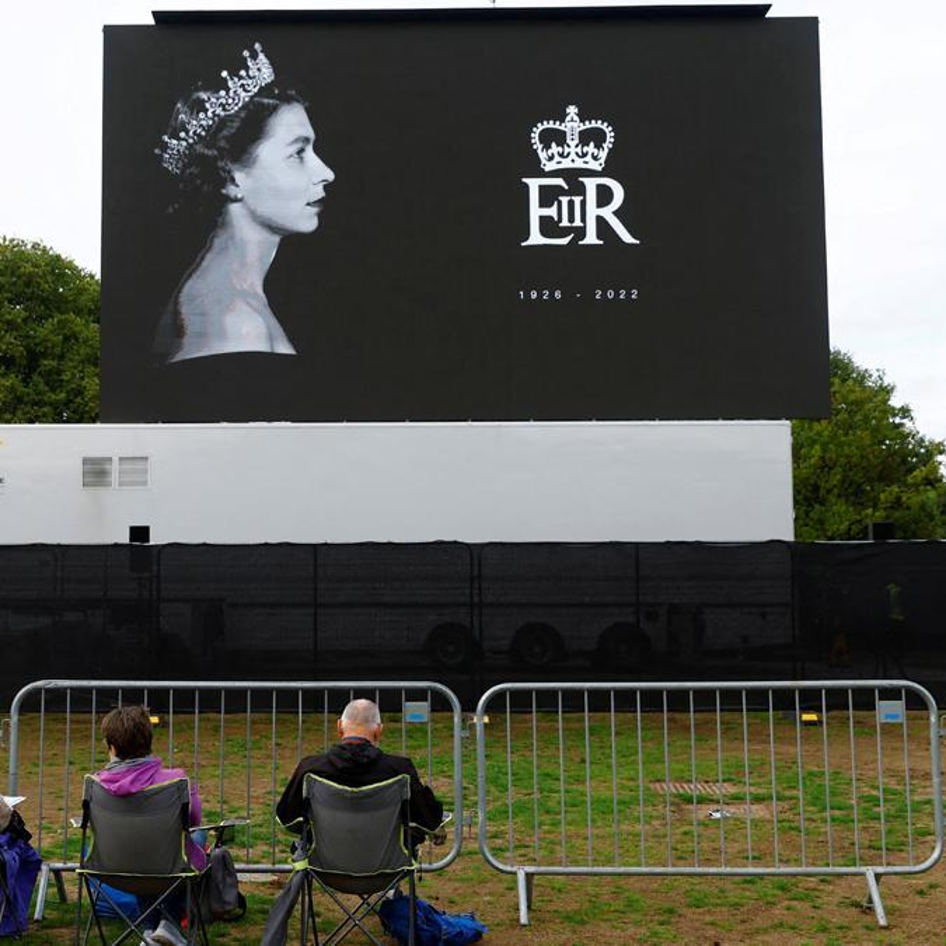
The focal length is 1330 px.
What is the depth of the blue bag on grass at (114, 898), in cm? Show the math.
Edge pixels: (89, 890), (141, 910)
Actual size ~ 24.0 cm
Apparent size = sqrt((141 - 89)**2 + (910 - 890)**2) = 56 px
Depth = focal length * actual size / apparent size = 1330 * 24.0 / 56 = 570.0 cm
